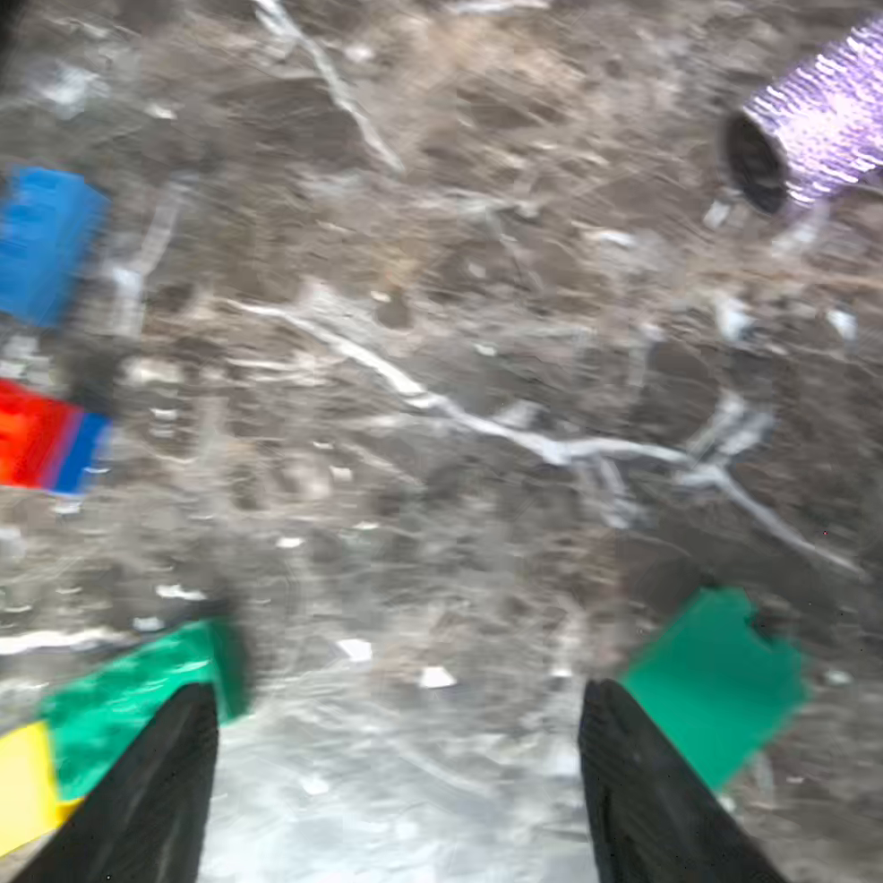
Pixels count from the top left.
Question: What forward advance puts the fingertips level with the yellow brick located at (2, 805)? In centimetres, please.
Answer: Approx. 5.8 cm.

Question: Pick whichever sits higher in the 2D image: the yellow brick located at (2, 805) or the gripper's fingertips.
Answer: In the 2D image, the gripper's fingertips appear higher than the yellow brick located at (2, 805).

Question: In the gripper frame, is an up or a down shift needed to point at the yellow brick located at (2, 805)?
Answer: It's down in the gripper's frame.

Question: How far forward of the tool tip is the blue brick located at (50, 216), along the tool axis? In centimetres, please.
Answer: 20.3 cm in the pointing direction.

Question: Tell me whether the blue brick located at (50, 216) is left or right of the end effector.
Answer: Left, I think.

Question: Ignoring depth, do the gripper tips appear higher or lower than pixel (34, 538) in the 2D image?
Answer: In the 2D image, the gripper tips appear lower than pixel (34, 538).

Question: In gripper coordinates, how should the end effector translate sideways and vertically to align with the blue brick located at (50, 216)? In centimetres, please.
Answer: It's 15.3 cm to the left and 2.2 cm up in the gripper's frame.

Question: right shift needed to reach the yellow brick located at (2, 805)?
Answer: no

